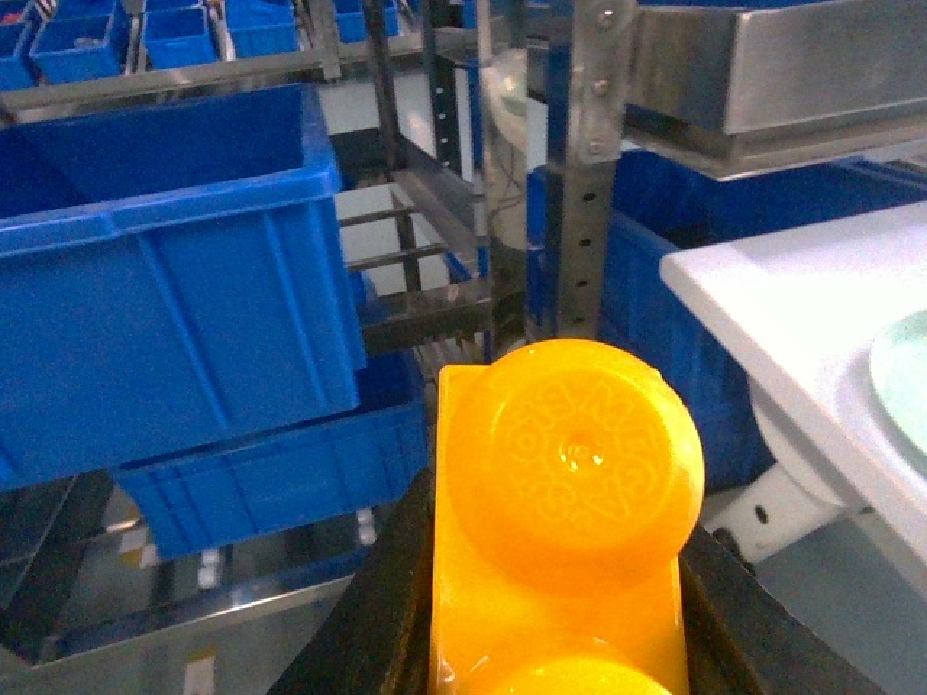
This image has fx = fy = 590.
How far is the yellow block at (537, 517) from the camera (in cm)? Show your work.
Physical size ≈ 3.1 cm
Endpoints: (435, 514), (695, 523)
Apparent size = sqrt((695 - 435)^2 + (523 - 514)^2) = 260 px
Distance from the camera = focal length * physical size / apparent size = 590 * 3.1 / 260 = 7.0 cm
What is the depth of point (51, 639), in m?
0.76
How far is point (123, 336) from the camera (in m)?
0.34
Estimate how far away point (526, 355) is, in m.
0.07
